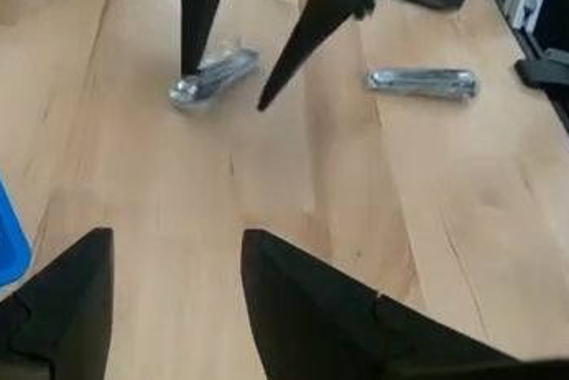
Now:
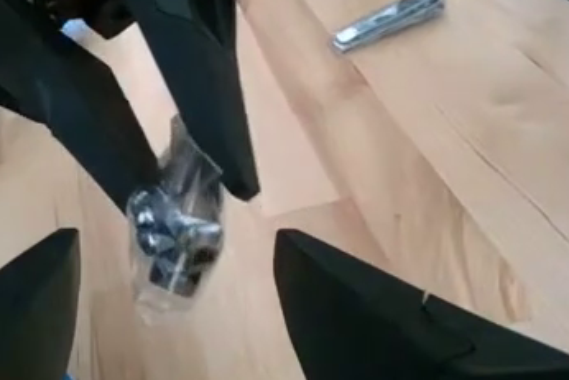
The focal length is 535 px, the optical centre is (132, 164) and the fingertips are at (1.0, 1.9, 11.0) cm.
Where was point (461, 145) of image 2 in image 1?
[437, 222]
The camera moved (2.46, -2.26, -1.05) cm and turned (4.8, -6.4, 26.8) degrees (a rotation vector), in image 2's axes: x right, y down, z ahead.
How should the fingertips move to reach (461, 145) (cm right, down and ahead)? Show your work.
Same point in image 1: (437, 222)
Lens distortion: small
Corrected for the turn = (437, 222) rotated by (-4.8, 6.4, -26.8) degrees = (524, 102)
Disparity in x = 524 - 461 = 63 px
Pixels from centre = 524 - 132 = 392 px
Depth = (focal length * move right - pixels from centre * move ahead) / disparity = (535 * 2.46 - 392 * (-1.05)) / 63 = (1316.1 - (-411.6)) / 63 = 1727.7 / 63 = 27.4 cm
Right of the camera ~ 17.0 cm
Down from the camera ~ -1.0 cm
Offset = (right, down, depth) - fingertips = (17.0, -1.0, 27.4) - (1.0, 1.9, 11.0) = (16.0, -2.9, 16.4) cm
Would closing now pinch that exact spot? no
